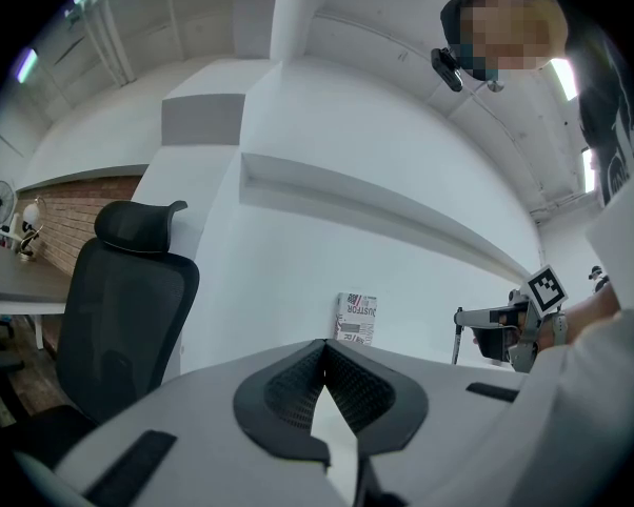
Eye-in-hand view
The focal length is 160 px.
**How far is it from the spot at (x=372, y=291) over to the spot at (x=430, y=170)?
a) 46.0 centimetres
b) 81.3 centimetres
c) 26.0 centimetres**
b

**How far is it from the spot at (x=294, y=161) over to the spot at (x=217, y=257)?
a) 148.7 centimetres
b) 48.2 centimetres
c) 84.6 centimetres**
b

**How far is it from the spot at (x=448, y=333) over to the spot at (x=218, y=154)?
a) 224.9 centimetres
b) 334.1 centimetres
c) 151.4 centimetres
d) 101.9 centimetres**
c

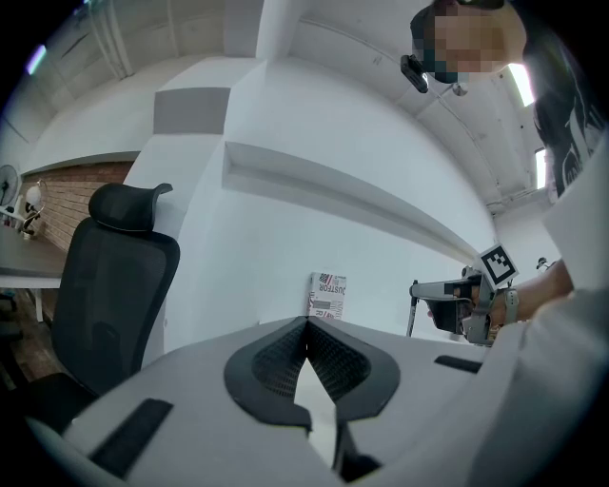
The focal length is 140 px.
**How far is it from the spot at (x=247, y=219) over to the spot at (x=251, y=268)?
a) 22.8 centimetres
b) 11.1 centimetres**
a

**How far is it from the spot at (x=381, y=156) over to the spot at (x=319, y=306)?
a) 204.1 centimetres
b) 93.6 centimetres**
b

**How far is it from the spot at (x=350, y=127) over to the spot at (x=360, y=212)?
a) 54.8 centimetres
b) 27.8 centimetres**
a

